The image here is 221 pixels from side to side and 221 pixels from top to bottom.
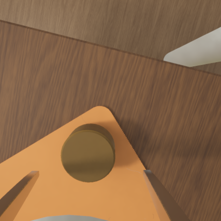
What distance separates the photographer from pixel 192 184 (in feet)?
0.651

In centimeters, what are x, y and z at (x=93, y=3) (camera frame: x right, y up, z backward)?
(-8.4, 53.1, -100.3)

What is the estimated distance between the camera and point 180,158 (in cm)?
19.5

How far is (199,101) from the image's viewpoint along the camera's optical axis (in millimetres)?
187

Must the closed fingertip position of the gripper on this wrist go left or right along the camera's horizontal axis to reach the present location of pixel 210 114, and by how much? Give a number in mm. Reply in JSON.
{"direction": "right", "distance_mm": 106}

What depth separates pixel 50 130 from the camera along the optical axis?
0.628 ft

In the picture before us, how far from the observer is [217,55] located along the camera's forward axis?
547mm

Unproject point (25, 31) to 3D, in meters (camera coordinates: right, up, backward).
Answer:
(-0.076, 0.071, -0.179)

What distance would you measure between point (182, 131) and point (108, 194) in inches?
3.60

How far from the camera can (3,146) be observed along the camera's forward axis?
0.636ft

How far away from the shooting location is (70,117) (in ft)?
0.622

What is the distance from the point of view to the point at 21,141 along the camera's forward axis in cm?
19.3

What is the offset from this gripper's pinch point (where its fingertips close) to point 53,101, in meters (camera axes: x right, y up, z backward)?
(-0.038, 0.059, -0.024)

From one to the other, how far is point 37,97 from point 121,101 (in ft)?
0.255

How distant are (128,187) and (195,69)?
12.5cm

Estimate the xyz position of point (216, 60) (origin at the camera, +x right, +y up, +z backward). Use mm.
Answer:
(294, 140, -581)

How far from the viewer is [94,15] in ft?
3.320

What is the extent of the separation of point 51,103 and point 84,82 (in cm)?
3.7

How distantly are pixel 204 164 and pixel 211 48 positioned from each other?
0.455 meters

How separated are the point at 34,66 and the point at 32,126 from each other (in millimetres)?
56
